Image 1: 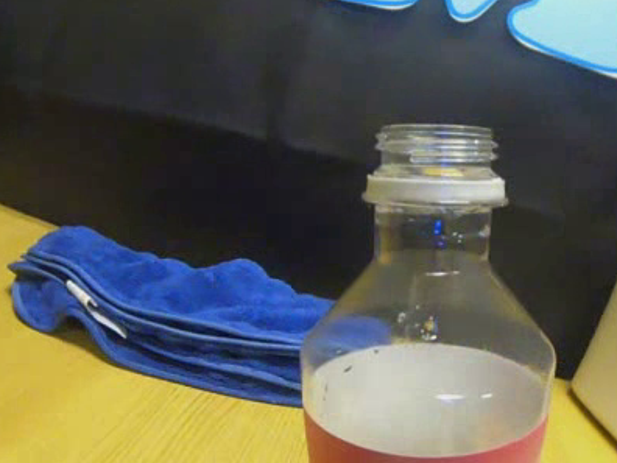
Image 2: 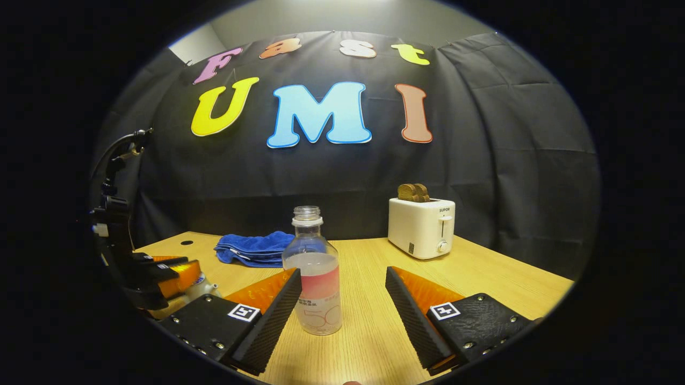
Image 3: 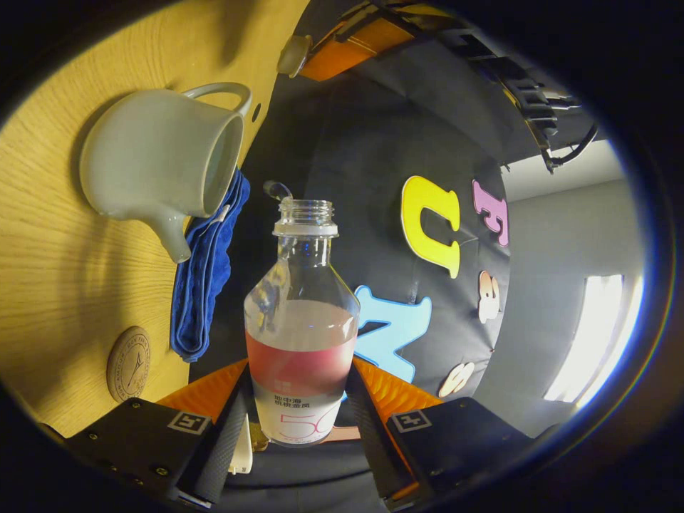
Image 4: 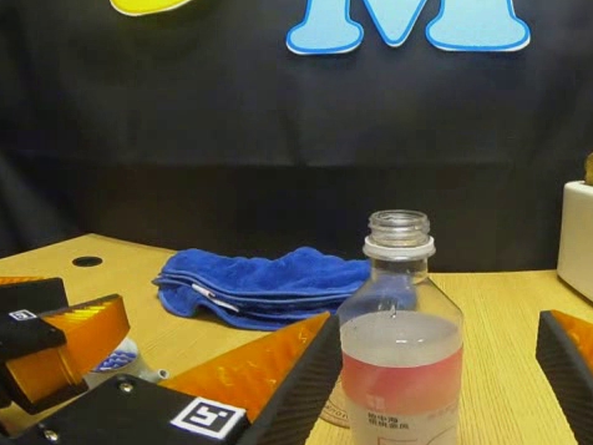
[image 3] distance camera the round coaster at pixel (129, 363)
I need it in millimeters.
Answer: 104 mm or so.
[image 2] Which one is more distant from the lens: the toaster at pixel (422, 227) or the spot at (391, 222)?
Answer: The spot at (391, 222) is farther.
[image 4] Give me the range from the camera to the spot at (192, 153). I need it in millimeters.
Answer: Looks like 662 mm.
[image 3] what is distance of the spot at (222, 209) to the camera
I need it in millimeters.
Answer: Close to 300 mm.
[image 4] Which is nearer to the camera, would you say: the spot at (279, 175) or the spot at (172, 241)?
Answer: The spot at (279, 175), I think.
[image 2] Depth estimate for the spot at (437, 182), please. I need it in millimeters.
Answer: 580 mm or so.
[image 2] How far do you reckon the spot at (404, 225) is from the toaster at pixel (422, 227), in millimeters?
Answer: I get 68 mm.
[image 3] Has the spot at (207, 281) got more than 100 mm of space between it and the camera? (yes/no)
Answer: yes
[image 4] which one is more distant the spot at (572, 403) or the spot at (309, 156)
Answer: I'd go with the spot at (309, 156).
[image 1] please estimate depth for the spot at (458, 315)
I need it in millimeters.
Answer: It's 96 mm away.
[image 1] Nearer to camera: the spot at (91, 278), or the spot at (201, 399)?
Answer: That's the spot at (201, 399).
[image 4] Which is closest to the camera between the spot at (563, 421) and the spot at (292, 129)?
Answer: The closer one is the spot at (563, 421).
